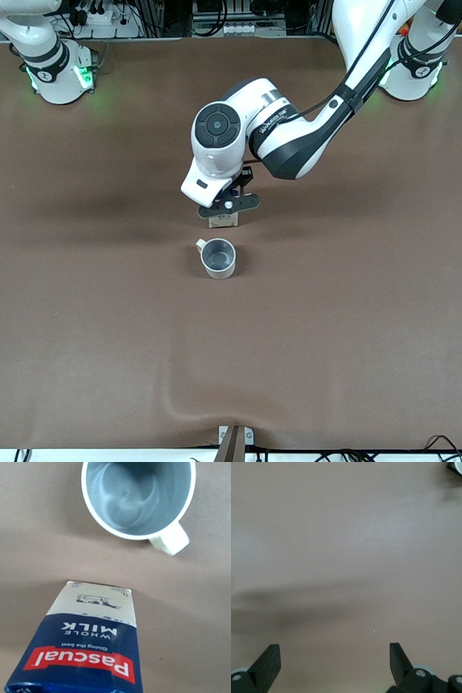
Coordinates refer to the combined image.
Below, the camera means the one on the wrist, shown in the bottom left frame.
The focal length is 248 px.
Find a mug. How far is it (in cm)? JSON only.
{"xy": [138, 492], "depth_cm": 26.5}
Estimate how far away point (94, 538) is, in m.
0.282
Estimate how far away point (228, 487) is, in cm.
26.2
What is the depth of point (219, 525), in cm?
27.4
